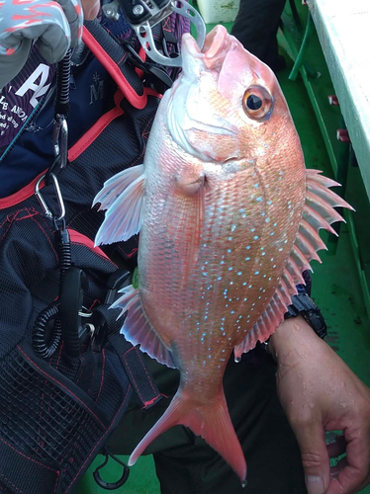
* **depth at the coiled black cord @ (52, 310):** 0.666 meters
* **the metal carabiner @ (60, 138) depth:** 0.651 meters
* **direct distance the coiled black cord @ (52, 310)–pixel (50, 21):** 0.262 meters
